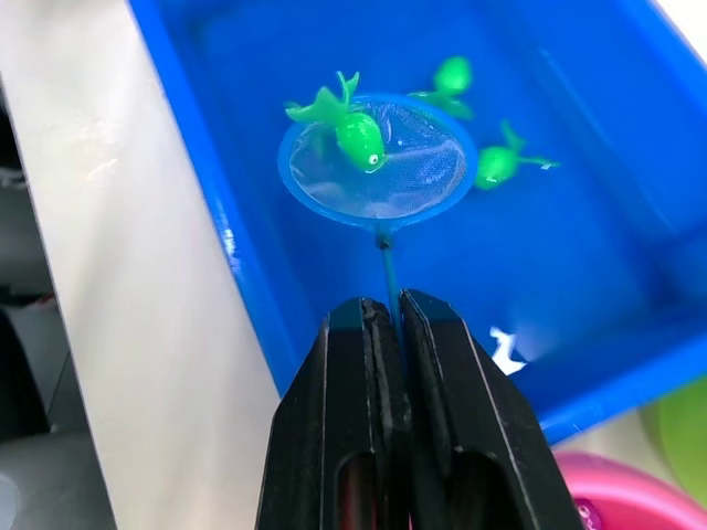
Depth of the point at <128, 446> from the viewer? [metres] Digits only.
0.215
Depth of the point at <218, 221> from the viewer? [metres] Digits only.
0.159
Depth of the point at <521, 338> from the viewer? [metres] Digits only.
0.202
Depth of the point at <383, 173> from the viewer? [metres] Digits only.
0.160
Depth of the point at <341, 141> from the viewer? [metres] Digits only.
0.161
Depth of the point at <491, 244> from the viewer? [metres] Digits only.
0.210
